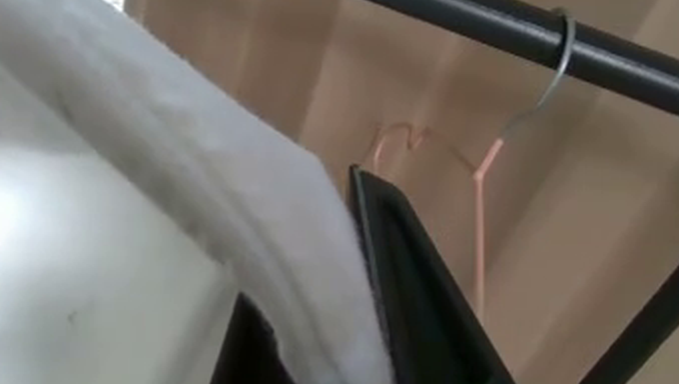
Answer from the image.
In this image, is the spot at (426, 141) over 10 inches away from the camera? yes
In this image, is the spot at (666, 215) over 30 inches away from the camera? no
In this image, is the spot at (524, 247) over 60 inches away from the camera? no
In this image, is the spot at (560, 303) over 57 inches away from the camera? no
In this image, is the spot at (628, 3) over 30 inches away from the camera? no
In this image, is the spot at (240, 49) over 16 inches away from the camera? yes
